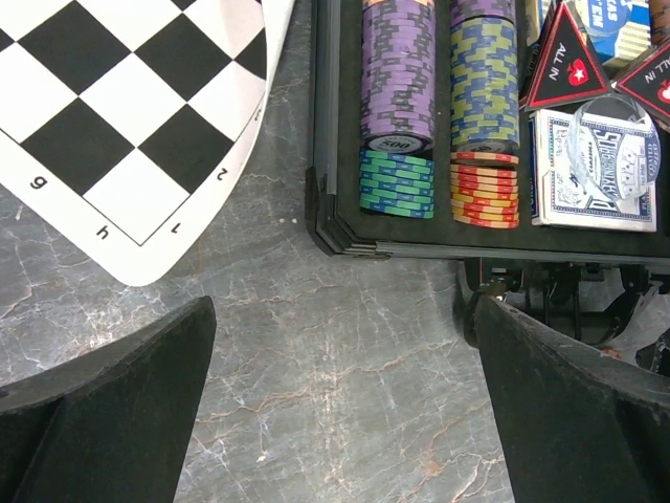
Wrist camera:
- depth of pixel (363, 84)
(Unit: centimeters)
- 22.6 cm
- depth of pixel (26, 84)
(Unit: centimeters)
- 22.8 cm
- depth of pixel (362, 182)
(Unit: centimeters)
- 22.1 cm
